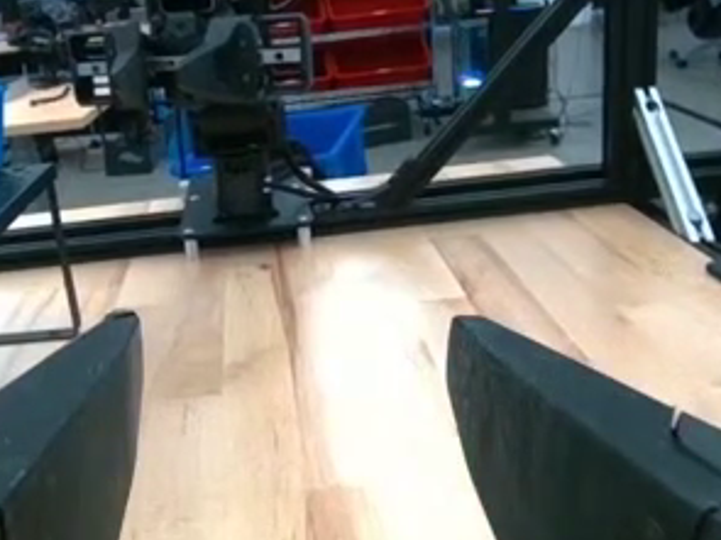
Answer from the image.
Check whether the distance from the camera to the spot at 32,487 is below 3 cm. (yes/no) -> No.
Please tell me the depth of the spot at 177,460 as seen from the camera. -> I'd say 44.7 cm.
Tell me the distance from the viewpoint to the spot at 89,433. -> About 7.8 cm.
How far apart are the spot at 145,445 and the spot at 199,72 in real space, point to point? -> About 24.3 cm, straight-line.
